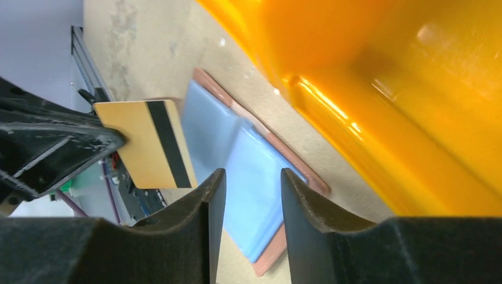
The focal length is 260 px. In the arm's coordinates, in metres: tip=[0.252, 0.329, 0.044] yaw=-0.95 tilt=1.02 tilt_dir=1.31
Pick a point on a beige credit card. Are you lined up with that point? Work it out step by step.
Beige credit card: at (154, 155)
Where the gripper would land if lowered vertically: (290, 162)
Error right in the image ≈ -0.084 m
Error up in the image ≈ 0.001 m
Image right, in the arm's axes = (cos(yaw), sin(yaw)) = (cos(-0.95), sin(-0.95)) = (0.582, -0.813)
Image up, in the arm's axes = (-sin(yaw), cos(yaw)) = (0.813, 0.582)
Move = error right × image right + error up × image up = -0.084 × (0.582, -0.813) + 0.001 × (0.813, 0.582) = (-0.048, 0.069) m
Goal = tip + move = (0.252, 0.329) + (-0.048, 0.069) = (0.204, 0.398) m
Length of the move = √((-0.048)² + 0.069²) = 0.084 m
Lined up (within 0.02 m)? 0.084 ≥ 0.02, so no
